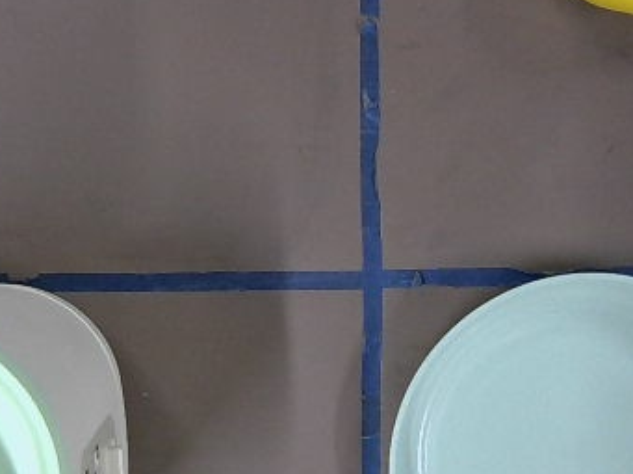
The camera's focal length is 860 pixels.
A straight line from the surface at (110,197) to the surface at (12,342) would be 5.6 in long.
A straight line from the surface at (36,337) to the surface at (542,79) would be 11.0 in long.
A straight line from the surface at (212,79) to the surface at (448,119) would be 4.9 in long.
